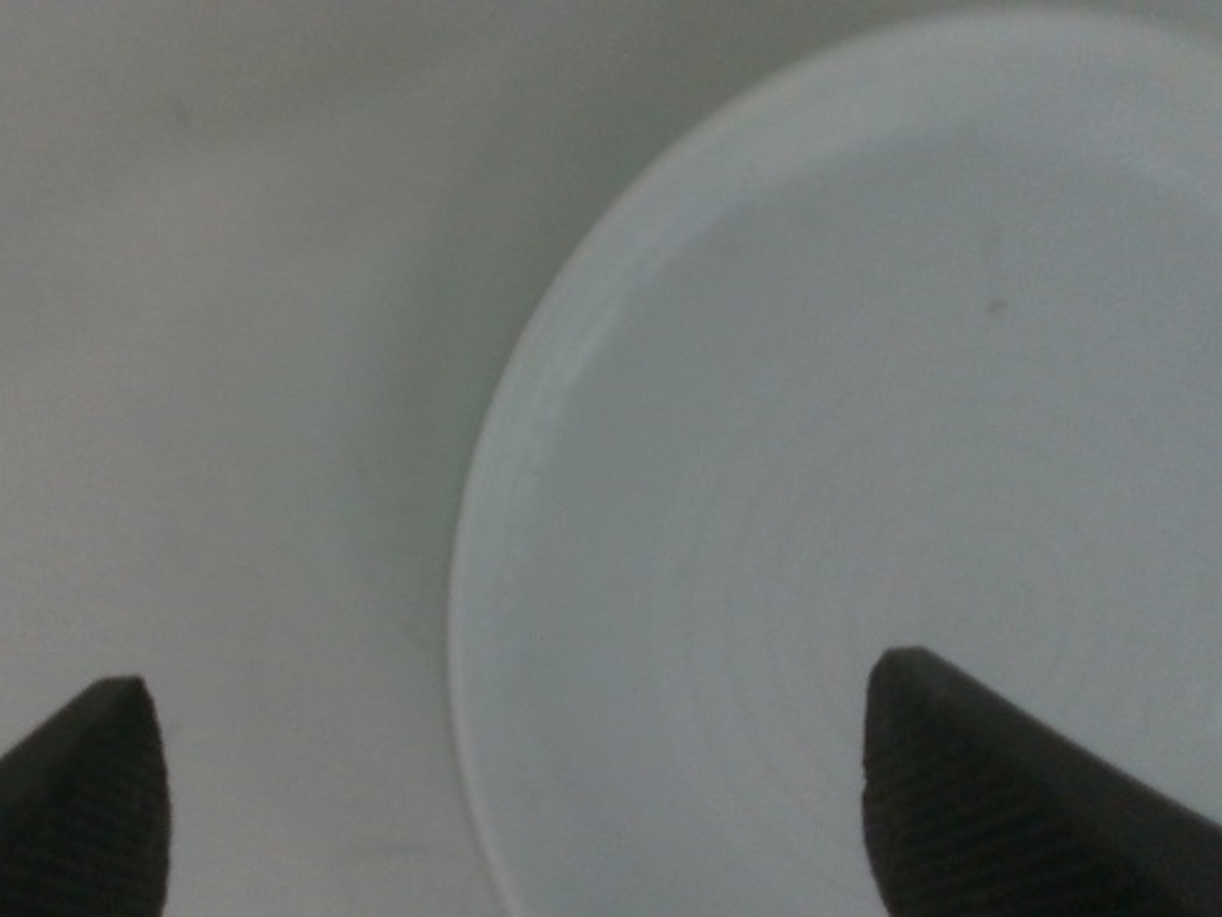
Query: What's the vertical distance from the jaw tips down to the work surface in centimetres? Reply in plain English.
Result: The drop is 6.9cm.
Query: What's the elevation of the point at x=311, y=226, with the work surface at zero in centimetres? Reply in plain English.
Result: It's 0.0cm up.
